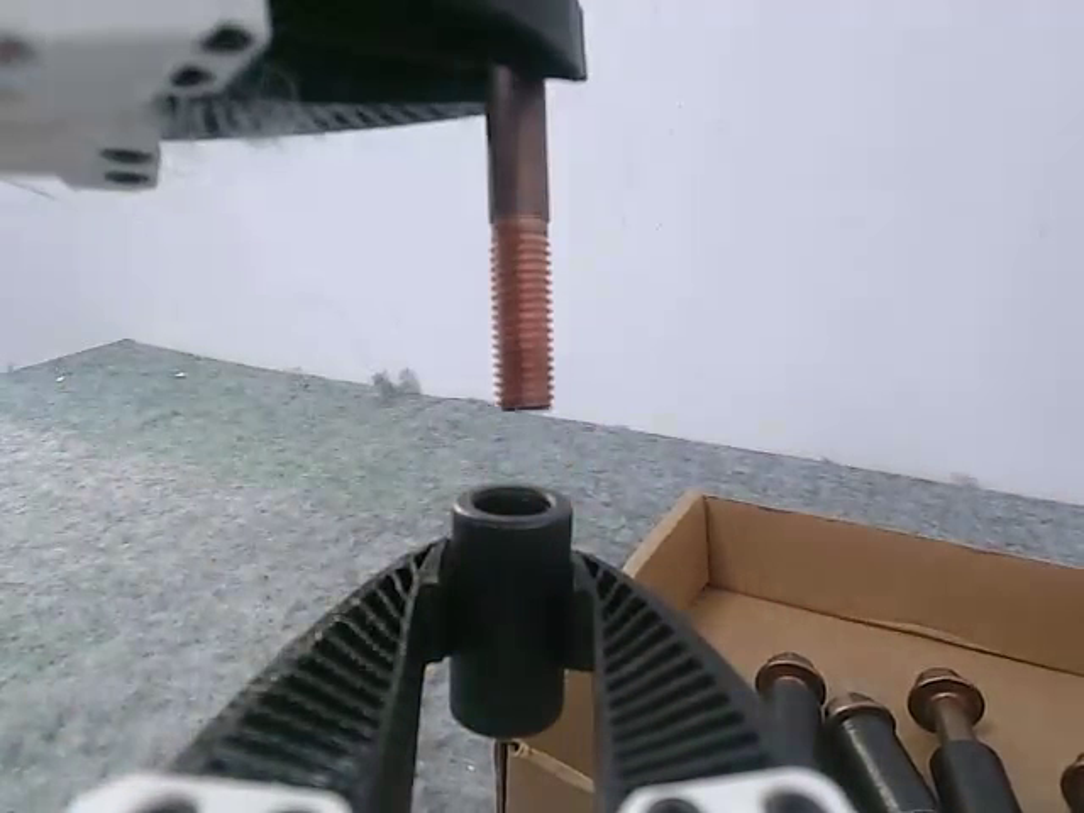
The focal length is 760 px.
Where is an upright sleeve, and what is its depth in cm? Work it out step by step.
Location: (510, 636)
Edge pixels: (508, 485), (512, 737)
Size in the image = sqrt((512 - 508)^2 + (737 - 485)^2) = 252 px
True size ≈ 3.8 cm
Depth = focal length * true size / size in the image = 760 * 3.8 / 252 = 11.5 cm
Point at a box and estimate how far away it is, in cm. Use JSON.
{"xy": [812, 551], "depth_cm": 27.2}
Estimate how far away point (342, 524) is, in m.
0.36
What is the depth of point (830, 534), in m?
0.27
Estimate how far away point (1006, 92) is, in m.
0.34
